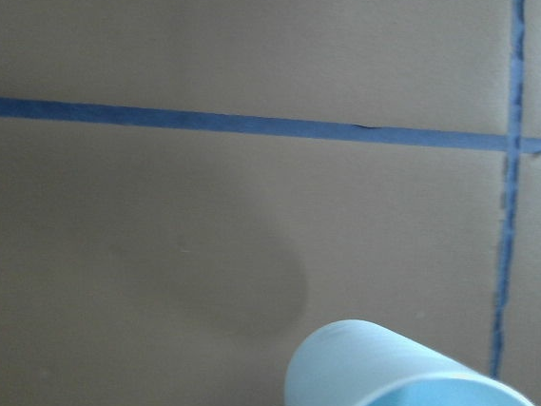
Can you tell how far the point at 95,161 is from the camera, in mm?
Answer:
234 millimetres
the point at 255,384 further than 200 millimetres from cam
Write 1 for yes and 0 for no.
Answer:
1
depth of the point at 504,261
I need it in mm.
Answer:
282 millimetres
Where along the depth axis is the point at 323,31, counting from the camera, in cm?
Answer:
25.7 centimetres
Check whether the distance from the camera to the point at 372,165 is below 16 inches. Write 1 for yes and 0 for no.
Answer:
1
